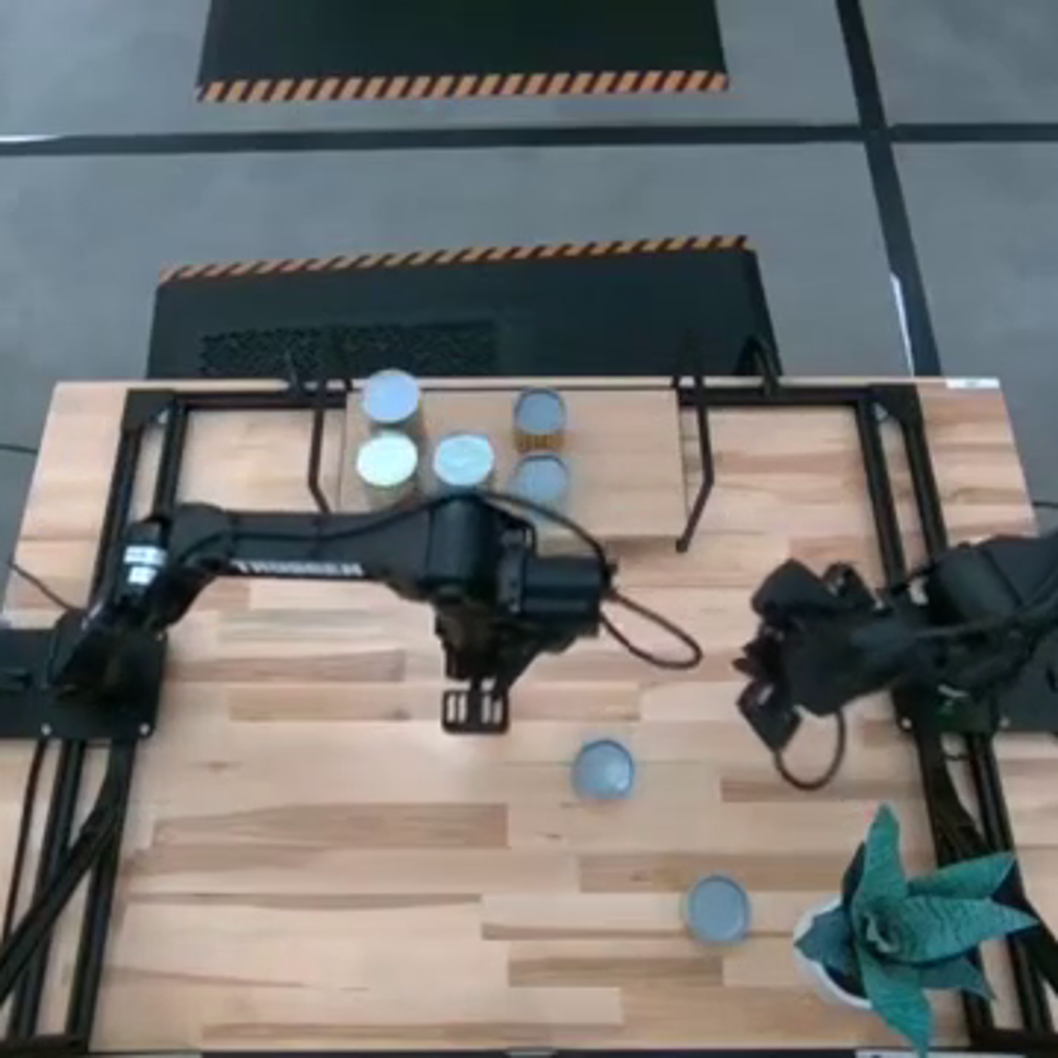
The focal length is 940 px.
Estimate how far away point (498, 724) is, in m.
0.758
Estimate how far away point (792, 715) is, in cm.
75.7
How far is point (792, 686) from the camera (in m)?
0.771
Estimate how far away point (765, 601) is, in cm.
74.8
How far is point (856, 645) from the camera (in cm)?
64.2
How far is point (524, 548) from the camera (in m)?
0.687
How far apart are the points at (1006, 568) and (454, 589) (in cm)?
38.2
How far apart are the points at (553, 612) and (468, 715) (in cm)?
13.5
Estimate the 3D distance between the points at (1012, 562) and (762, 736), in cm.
23.2
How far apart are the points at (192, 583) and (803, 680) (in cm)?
44.8
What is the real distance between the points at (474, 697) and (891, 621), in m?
0.327
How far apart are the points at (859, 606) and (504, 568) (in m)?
0.298
